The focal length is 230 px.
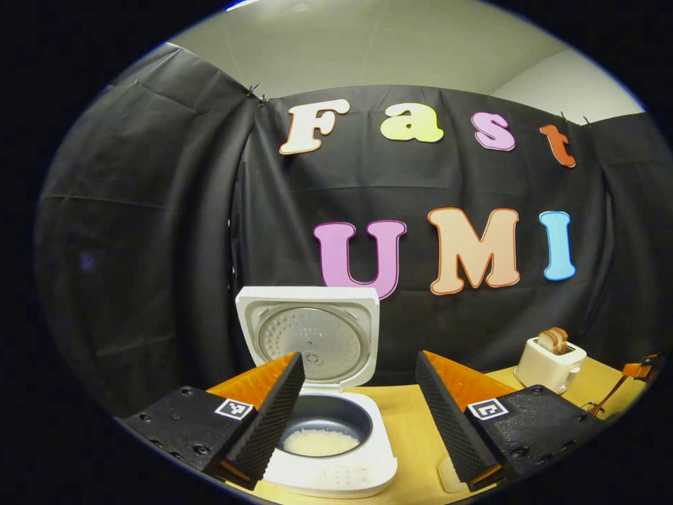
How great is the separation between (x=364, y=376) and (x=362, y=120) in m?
0.913

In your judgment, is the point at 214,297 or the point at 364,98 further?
the point at 364,98

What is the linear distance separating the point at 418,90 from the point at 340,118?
14.78 inches

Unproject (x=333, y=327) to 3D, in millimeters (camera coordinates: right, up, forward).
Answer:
(-7, -133, 332)

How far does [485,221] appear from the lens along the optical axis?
606 millimetres

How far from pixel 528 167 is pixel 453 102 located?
0.430m

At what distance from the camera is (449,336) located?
25.01 inches

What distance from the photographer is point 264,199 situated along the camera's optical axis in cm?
76.8

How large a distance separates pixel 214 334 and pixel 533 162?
135.1cm

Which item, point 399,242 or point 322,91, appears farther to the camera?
point 322,91

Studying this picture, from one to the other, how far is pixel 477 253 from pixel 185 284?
35.24 inches

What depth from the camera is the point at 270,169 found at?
2.571 feet

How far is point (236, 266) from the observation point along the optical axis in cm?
72.4

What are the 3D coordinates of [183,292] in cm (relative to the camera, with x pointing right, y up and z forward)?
(-44.7, -12.8, 52.8)

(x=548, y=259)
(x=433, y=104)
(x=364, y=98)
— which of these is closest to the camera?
(x=548, y=259)

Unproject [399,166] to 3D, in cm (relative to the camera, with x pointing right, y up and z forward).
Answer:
(20.3, 32.8, 67.8)

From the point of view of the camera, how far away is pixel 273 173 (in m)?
0.783

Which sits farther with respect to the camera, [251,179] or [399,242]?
[251,179]

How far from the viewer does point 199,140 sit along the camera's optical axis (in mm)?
542

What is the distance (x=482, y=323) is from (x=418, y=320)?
23.6 cm

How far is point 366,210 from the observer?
708 millimetres

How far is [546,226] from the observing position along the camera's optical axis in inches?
21.30

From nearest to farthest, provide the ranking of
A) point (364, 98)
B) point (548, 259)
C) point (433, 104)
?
point (548, 259) → point (433, 104) → point (364, 98)
